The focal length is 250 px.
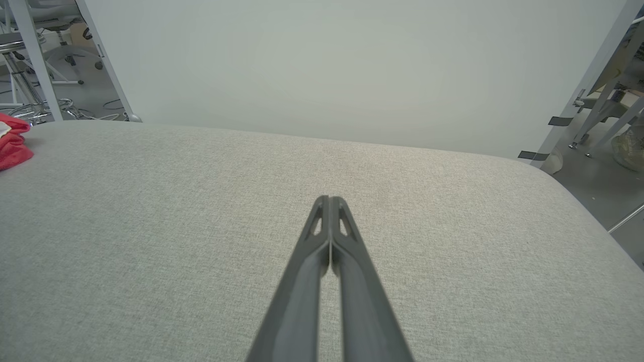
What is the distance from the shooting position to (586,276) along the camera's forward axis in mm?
246

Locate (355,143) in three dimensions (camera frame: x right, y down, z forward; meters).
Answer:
(0.064, -0.070, 0.461)

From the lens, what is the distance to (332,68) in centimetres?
56.6

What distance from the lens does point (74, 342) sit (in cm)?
18.1

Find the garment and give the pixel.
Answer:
(12,146)

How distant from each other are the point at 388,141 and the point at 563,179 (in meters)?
0.987

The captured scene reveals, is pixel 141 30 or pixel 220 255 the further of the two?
pixel 141 30

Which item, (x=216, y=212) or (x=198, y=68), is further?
(x=198, y=68)

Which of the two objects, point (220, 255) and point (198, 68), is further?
point (198, 68)

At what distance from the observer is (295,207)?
0.297m

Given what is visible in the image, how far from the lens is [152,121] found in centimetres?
78.8

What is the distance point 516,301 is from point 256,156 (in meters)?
0.359

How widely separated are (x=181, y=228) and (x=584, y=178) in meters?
1.572

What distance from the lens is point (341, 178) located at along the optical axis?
1.140 feet

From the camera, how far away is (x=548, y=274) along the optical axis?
0.800ft

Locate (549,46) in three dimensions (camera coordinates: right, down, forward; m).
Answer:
(0.437, -0.259, 0.449)

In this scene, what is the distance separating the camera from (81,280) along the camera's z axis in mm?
218

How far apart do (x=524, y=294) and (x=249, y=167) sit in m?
0.350
